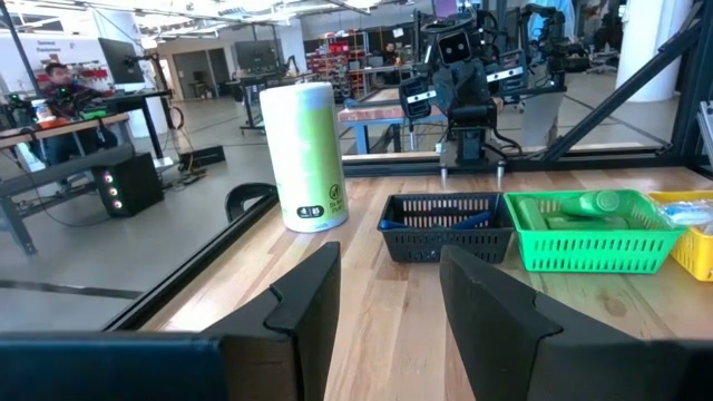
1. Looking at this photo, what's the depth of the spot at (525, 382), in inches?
It's about 2.5 inches away.
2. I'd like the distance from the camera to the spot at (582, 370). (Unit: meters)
Around 0.049 meters.
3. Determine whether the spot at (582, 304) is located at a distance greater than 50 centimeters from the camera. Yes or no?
no
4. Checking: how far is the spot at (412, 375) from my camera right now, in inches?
I'd say 11.6 inches.
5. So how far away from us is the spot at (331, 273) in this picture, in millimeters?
Estimated at 86 millimeters.
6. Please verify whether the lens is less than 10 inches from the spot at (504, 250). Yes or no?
no
